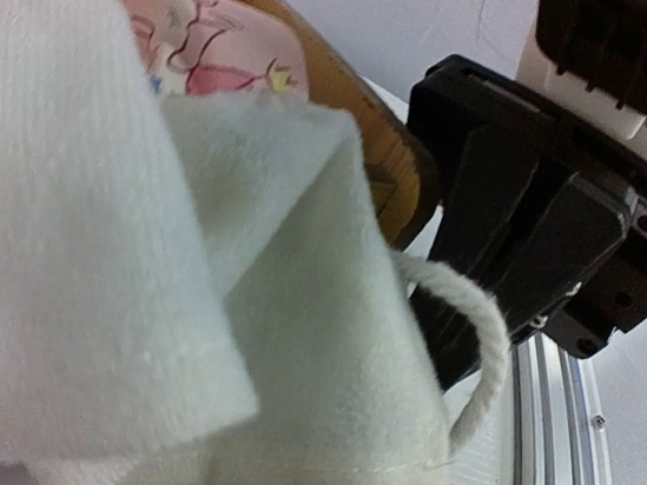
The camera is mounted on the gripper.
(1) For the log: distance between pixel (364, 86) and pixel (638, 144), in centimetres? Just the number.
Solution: 9.4
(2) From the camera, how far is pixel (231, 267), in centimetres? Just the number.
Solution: 6.8
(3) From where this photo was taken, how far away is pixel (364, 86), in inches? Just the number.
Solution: 5.4
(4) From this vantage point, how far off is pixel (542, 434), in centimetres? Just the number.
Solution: 20.3
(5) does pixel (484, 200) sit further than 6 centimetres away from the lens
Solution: yes
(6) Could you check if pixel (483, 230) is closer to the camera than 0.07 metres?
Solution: no
